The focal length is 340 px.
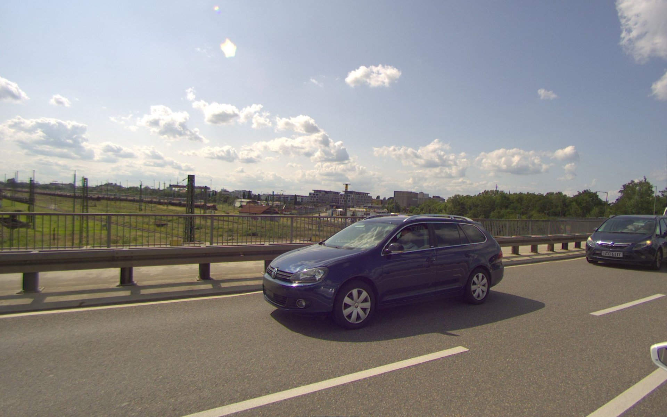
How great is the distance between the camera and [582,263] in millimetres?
10565

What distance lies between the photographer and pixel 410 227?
534 cm

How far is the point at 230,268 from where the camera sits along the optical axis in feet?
24.1

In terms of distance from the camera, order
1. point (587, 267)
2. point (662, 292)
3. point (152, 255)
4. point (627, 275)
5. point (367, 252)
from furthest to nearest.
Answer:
point (587, 267) → point (627, 275) → point (662, 292) → point (152, 255) → point (367, 252)

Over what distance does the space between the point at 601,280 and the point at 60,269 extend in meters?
11.1

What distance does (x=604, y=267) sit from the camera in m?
9.85

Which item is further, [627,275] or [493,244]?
[627,275]

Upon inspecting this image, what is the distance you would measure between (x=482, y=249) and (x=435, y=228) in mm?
1133

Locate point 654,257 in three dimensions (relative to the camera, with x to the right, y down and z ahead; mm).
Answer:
(9840, 1380, 10559)

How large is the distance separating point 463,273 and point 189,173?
23366mm

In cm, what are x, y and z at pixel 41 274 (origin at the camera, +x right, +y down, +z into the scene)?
(-545, 112, 633)

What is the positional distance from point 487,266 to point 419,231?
1.41 meters

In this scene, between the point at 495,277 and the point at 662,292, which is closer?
the point at 495,277

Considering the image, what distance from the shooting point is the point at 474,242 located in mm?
5927

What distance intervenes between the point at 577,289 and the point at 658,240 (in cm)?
643

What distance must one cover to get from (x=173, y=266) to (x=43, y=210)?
327 cm

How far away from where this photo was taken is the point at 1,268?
5.13 meters

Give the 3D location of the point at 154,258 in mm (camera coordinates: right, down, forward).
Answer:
(-3234, 803, 6098)

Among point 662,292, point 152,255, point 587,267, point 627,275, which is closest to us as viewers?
point 152,255

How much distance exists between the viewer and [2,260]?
5.15 m

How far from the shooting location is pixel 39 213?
7.72m

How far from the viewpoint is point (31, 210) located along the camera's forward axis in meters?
7.51

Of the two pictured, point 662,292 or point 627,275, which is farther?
point 627,275
